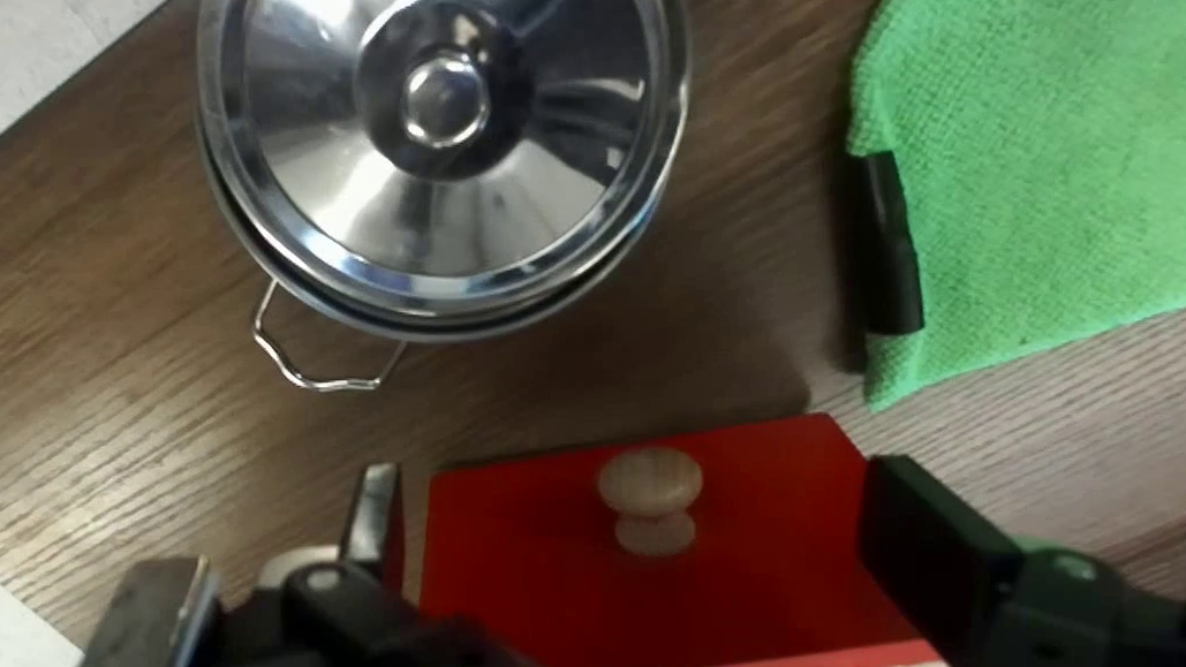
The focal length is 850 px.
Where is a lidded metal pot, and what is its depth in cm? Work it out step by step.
Pixel: (447, 203)
Edges: (212, 187), (665, 187)
Size in pixels = 665 - 212 = 453 px
Actual size ~ 10.8 cm
Depth = focal length * actual size / size in pixels = 850 * 10.8 / 453 = 20.3 cm
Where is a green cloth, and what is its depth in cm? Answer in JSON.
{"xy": [1058, 189], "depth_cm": 19.8}
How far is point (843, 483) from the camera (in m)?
0.21
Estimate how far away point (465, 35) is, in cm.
18.2
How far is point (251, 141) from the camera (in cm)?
18.5
